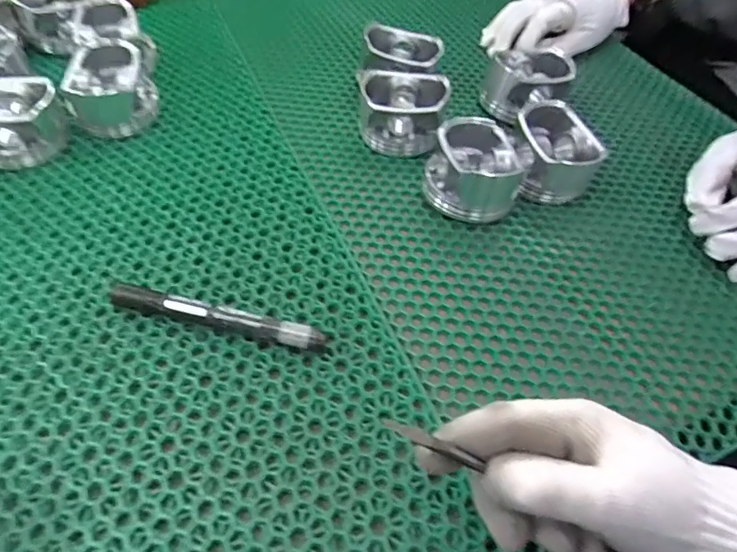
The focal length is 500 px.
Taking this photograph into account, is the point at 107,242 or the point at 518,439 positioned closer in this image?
the point at 518,439

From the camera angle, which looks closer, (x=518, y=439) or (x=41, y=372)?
(x=518, y=439)

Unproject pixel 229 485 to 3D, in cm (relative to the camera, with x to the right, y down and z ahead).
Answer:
(-7.7, 11.6, 27.1)

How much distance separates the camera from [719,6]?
1.944ft

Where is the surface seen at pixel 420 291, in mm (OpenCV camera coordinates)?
(37, 12, 365)

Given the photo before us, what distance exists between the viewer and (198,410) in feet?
0.96

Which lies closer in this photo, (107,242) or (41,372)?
(41,372)

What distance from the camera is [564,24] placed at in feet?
1.79

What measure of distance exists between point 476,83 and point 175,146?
31.1cm

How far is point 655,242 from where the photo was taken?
423mm

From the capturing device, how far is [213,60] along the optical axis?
50.7 centimetres

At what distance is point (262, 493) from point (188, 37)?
1.564ft

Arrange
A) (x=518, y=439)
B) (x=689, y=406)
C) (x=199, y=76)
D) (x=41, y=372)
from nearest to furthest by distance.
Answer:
(x=518, y=439), (x=41, y=372), (x=689, y=406), (x=199, y=76)

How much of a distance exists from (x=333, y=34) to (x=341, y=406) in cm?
44.4

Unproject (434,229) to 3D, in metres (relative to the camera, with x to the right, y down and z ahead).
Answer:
(0.051, -0.037, 0.400)

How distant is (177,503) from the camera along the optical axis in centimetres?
26.3

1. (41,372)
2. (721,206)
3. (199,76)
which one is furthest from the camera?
(199,76)

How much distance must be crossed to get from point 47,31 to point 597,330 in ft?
1.85

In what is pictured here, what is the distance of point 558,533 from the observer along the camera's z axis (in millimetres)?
242

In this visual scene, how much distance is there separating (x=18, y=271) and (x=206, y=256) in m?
0.13

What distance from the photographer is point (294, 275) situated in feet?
1.17

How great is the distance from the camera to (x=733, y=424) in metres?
0.34

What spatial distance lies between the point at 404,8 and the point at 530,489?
58.9cm
